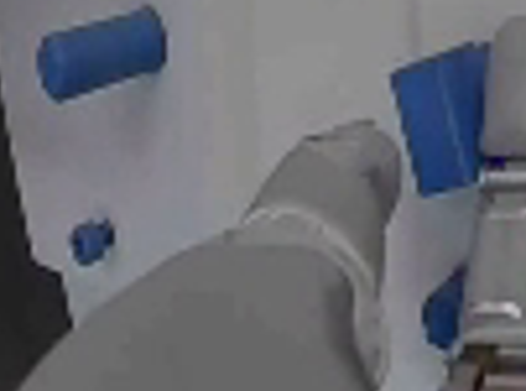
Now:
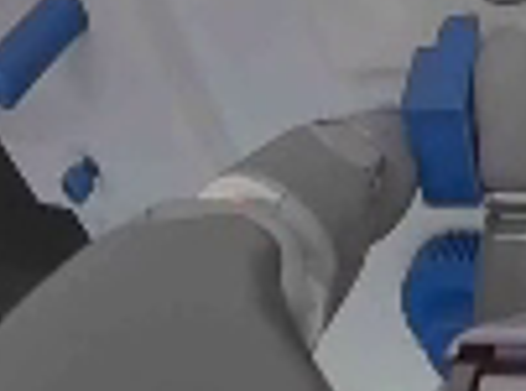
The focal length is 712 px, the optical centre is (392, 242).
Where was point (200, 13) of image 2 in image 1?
[290, 100]
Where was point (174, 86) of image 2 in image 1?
[236, 170]
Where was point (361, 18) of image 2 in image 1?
hidden
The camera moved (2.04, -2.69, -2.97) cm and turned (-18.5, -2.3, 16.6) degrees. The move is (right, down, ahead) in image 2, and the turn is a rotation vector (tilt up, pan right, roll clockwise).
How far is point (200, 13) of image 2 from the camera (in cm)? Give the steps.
Match in image 1: (290, 100)
Lens distortion: too large to triangulate
Depth ≈ 20.6 cm
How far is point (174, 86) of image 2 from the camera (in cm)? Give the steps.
Match in image 1: (236, 170)
Lens distortion: too large to triangulate
Depth ≈ 22.0 cm
